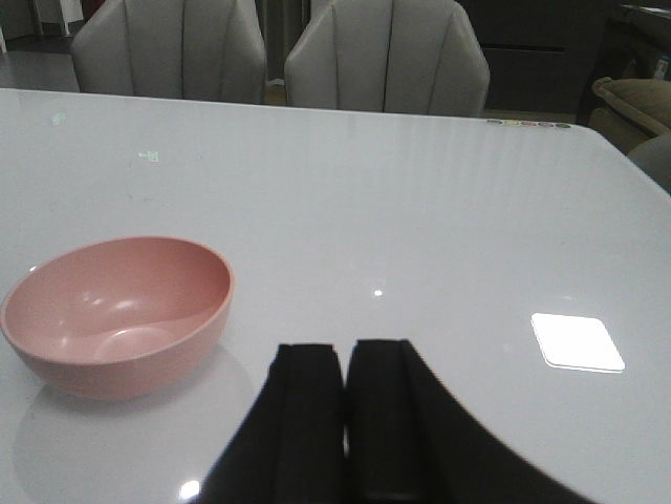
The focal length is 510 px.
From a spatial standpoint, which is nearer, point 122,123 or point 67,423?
point 67,423

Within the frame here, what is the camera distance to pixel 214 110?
0.865 metres

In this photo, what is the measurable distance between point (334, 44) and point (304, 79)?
123mm

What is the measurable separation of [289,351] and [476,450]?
4.5cm

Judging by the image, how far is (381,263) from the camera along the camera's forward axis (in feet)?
1.545

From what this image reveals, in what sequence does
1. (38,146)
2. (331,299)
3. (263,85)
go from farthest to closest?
1. (263,85)
2. (38,146)
3. (331,299)

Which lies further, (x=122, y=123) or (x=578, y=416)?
(x=122, y=123)

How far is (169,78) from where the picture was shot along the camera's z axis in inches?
53.76

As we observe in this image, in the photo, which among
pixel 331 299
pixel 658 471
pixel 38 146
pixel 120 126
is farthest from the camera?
pixel 120 126

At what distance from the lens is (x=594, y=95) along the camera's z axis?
1607mm

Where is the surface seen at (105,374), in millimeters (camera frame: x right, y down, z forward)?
(-121, 71, 277)

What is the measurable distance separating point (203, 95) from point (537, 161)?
0.936 meters

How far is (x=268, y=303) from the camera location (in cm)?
41.1

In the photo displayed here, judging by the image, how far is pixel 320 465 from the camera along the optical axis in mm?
76

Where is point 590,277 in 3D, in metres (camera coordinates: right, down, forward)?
(0.232, 0.034, 0.467)

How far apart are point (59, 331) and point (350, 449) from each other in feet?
1.039

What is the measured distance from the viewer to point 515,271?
46.9cm

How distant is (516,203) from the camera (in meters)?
0.595

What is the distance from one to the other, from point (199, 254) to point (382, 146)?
425mm

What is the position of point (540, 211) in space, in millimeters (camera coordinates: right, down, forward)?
(232, -32, 579)

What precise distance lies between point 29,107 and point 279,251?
60.5 centimetres

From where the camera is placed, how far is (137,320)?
1.208ft

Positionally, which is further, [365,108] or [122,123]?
[365,108]
